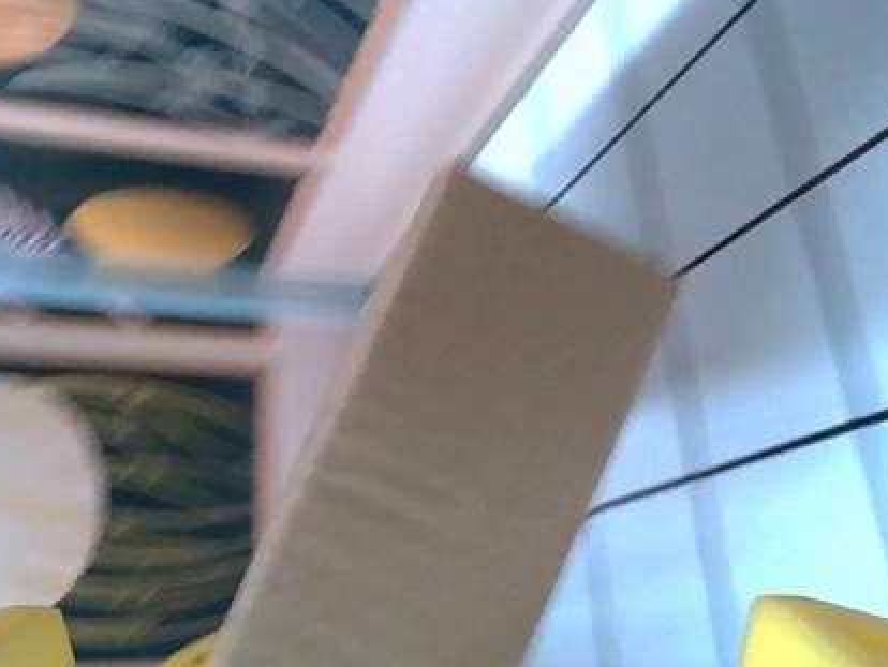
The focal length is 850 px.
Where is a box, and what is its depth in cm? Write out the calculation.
Position in the image: (451, 455)
Edge pixels: (285, 500), (538, 617)
Span in the image = sqrt((538 - 285)^2 + (617 - 500)^2) = 279 px
Physical span: about 5.2 cm
Distance = focal length * physical span / span in the image = 850 * 5.2 / 279 = 15.8 cm
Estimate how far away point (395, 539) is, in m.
0.151
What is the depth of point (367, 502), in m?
0.150
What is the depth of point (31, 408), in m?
0.874
